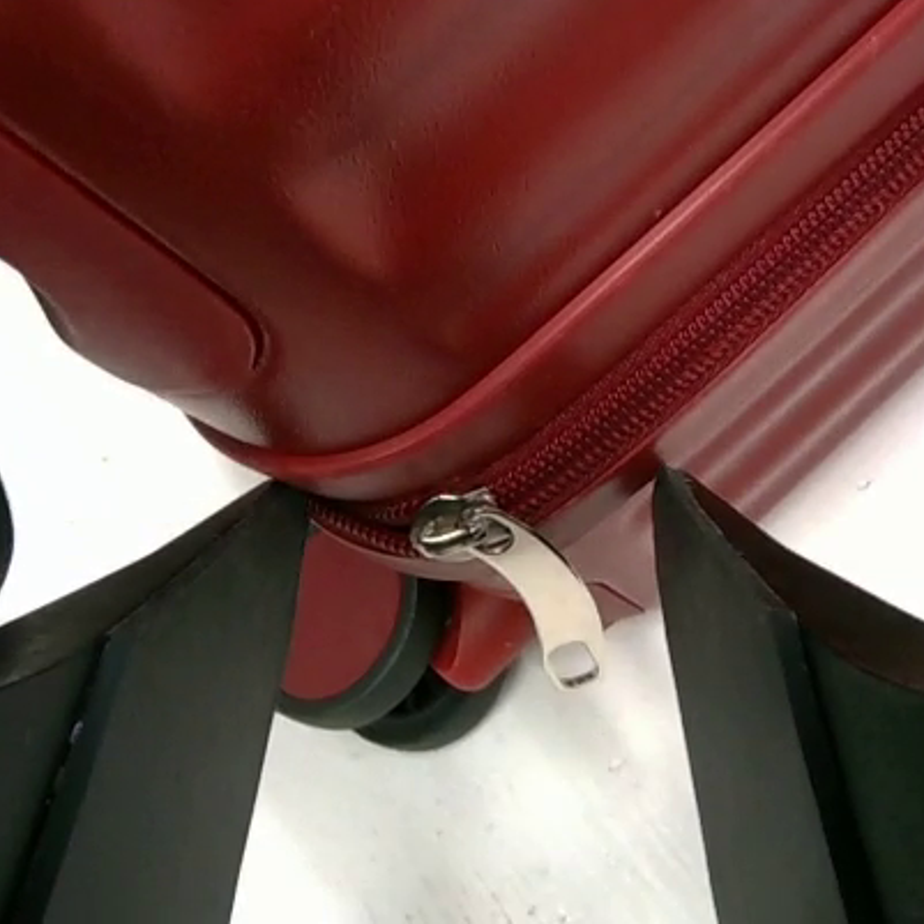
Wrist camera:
Q: how far is the suitcase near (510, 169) away from the gripper tips
(A) 11.1cm
(B) 36.1cm
(C) 20.1cm
(D) 6.2cm
A: (D)
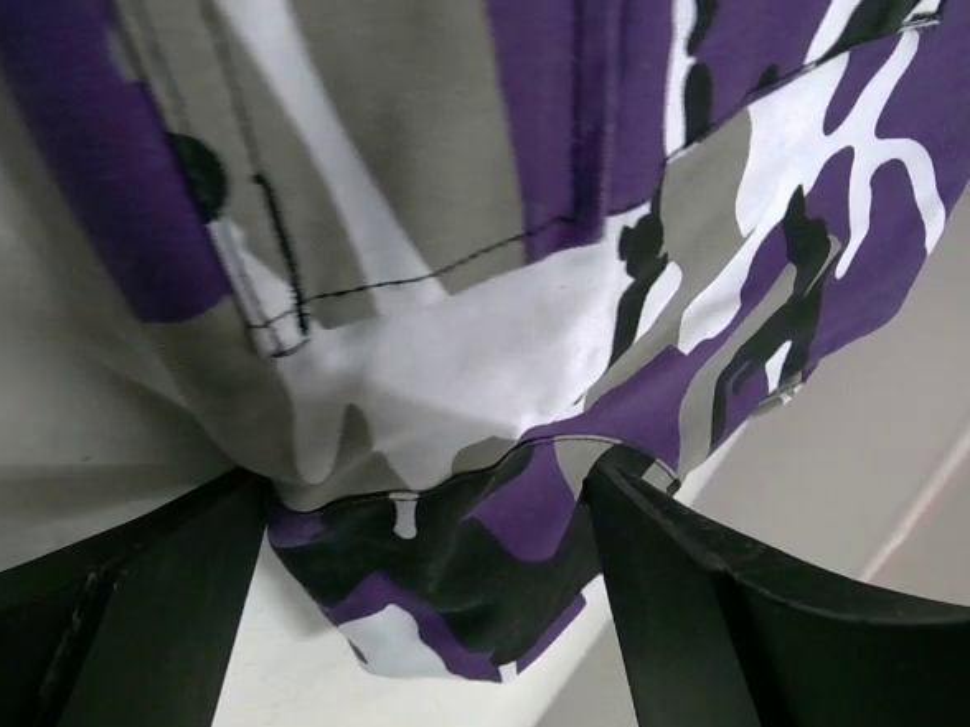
Q: how far is the camouflage cloth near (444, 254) away from the gripper tips
(A) 64.6cm
(B) 29.5cm
(C) 13.5cm
(D) 6.2cm
A: (D)
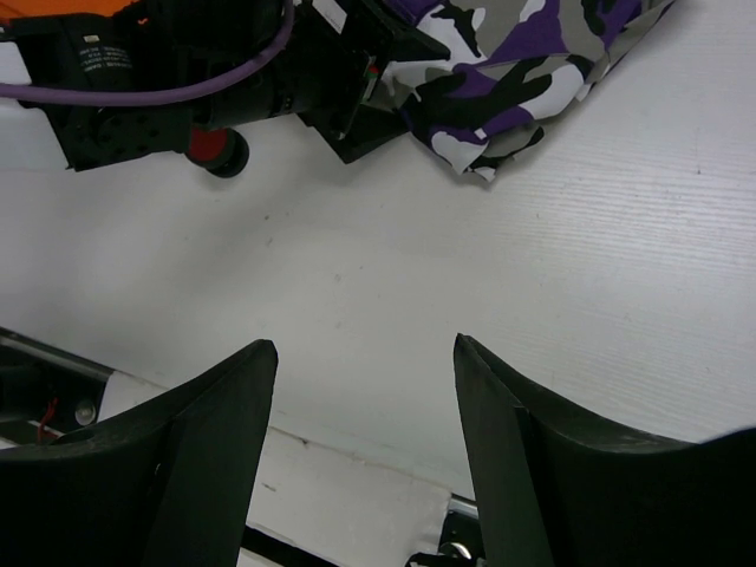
Q: how far is the camouflage cloth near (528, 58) away from the gripper tips
(A) 33.9cm
(B) 21.0cm
A: (A)
